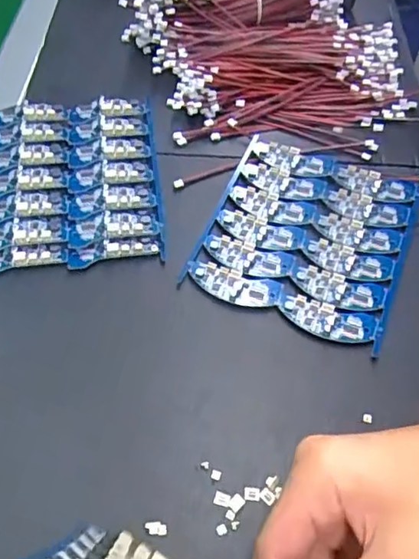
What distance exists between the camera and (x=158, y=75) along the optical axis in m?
0.50

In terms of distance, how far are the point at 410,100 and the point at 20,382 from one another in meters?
0.40

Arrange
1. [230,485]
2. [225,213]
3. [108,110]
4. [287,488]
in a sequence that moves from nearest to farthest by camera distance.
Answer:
[287,488]
[230,485]
[225,213]
[108,110]

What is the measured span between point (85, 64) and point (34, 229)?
0.23 metres

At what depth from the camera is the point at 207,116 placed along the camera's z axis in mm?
474

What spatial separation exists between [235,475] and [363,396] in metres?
0.09

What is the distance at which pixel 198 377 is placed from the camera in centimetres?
35.6

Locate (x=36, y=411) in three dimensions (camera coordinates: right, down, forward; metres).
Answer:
(-0.104, 0.079, 0.336)

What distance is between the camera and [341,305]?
381 millimetres

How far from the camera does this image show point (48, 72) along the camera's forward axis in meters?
0.52

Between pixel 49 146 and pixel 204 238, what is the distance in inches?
5.78

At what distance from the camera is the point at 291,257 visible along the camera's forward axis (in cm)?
40.2

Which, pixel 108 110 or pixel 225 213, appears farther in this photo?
pixel 108 110

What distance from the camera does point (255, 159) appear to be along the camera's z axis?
45.3cm

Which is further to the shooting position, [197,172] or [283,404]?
[197,172]

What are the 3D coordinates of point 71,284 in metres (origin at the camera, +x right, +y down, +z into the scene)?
(-0.096, 0.004, 0.386)

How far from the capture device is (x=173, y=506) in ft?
1.02

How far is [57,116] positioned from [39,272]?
0.15 meters

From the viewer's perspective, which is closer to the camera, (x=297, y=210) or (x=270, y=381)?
(x=270, y=381)

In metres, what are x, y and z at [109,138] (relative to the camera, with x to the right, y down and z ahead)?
(-0.080, -0.113, 0.444)

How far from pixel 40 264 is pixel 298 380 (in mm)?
191

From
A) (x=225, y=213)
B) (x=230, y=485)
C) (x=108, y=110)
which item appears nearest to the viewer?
(x=230, y=485)

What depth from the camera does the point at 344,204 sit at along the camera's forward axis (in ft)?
1.41
